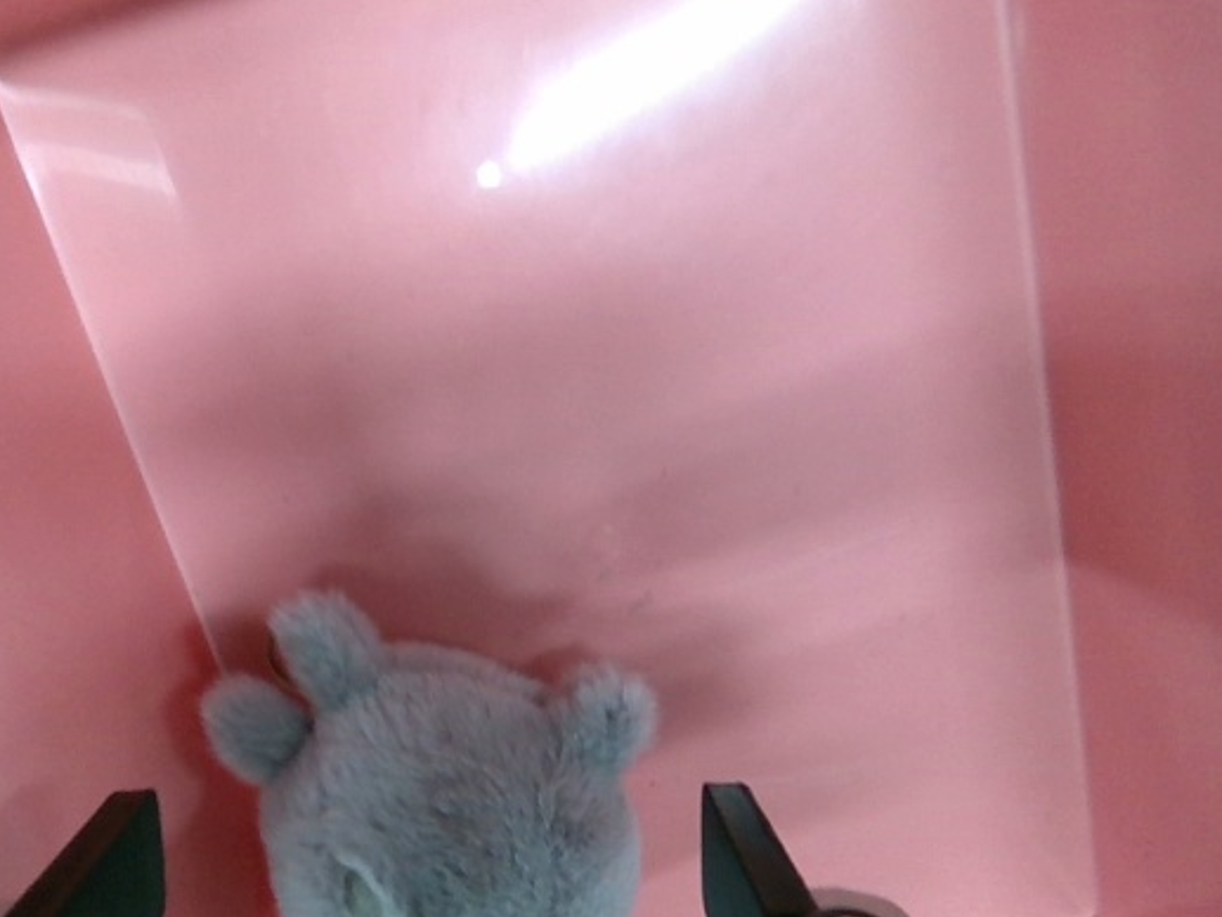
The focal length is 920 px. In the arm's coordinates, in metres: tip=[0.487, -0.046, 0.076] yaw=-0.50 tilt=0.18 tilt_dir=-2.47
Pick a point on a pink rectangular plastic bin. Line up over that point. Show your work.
Pink rectangular plastic bin: pixel (710, 294)
Spot straight below the gripper: (460, 661)
Offset right in the picture ≈ 0.058 m
Offset up in the picture ≈ 0.082 m
Picture right, in the arm's axes = (cos(yaw), sin(yaw)) = (cos(-0.50), sin(-0.50)) = (0.878, -0.479)
Picture up, in the arm's axes = (-sin(yaw), cos(yaw)) = (0.479, 0.878)
Move = offset right · picture right + offset up · picture up = 0.058 · (0.878, -0.479) + 0.082 · (0.479, 0.878) = (0.090, 0.044) m
Target = tip + move = (0.487, -0.046) + (0.090, 0.044) = (0.577, -0.002) m
Length of the move = √(0.090² + 0.044²) = 0.100 m
Lined up to begin with (within 0.02 m)? 0.100 ≥ 0.02, so no
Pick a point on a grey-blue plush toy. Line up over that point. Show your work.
Grey-blue plush toy: pixel (452, 837)
Spot straight below the gripper: (460, 661)
Offset right in the picture ≈ 0.001 m
Offset up in the picture ≈ -0.025 m
Picture right, in the arm's axes = (cos(yaw), sin(yaw)) = (cos(-0.50), sin(-0.50)) = (0.878, -0.479)
Picture up, in the arm's axes = (-sin(yaw), cos(yaw)) = (0.479, 0.878)
Move = offset right · picture right + offset up · picture up = 0.001 · (0.878, -0.479) + (-0.025) · (0.479, 0.878) = (-0.011, -0.022) m
Target = tip + move = (0.487, -0.046) + (-0.011, -0.022) = (0.476, -0.068) m
Length of the move = √((-0.011)² + (-0.022)²) = 0.025 m
Lined up to begin with (within 0.02 m)? 0.025 ≥ 0.02, so no
